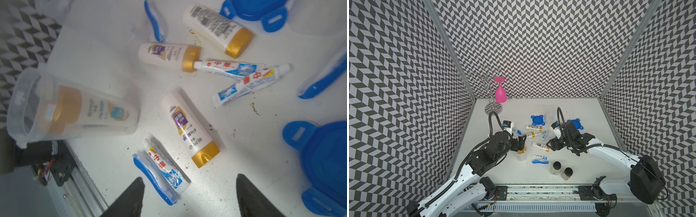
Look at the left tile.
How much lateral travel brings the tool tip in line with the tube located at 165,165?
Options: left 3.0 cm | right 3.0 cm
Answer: left 3.0 cm
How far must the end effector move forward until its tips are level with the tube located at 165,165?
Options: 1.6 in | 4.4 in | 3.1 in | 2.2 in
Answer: 3.1 in
